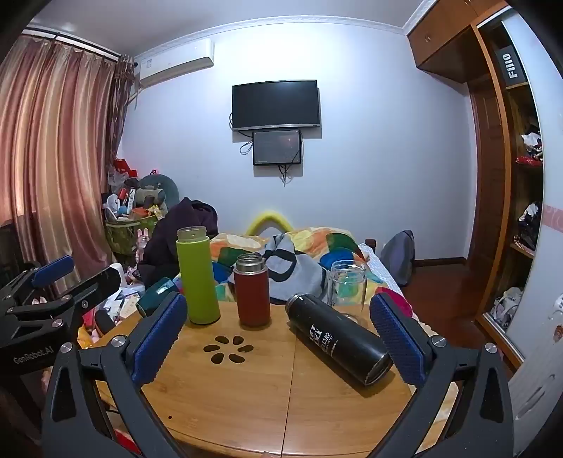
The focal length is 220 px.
[request] Estimate how far from the lens the surface at x=414, y=189 is. (Unit: m) Use a full sentence.
[reply] From the viewpoint of this photo, the surface at x=414, y=189 is 1.70 m away.
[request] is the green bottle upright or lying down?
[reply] upright
[request] Could you estimate how far the surface at x=283, y=76 is from the camera in m? Use a full sentence.
[reply] The surface at x=283, y=76 has a depth from the camera of 1.57 m.
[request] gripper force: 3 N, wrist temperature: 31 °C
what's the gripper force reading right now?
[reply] 3 N
[request] For this image, is the surface at x=213, y=403 less than 0.15 m away from the camera? Answer yes or no.
[reply] no
[request] What's the depth to the multicoloured blanket at x=315, y=242 in m? Use a full sentence.
[reply] The camera is separated from the multicoloured blanket at x=315, y=242 by 1.05 m.
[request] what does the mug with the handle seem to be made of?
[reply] clear glass
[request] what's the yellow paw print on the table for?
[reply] the paw print on the table is actually black, and the photo doesn't show what it's for.
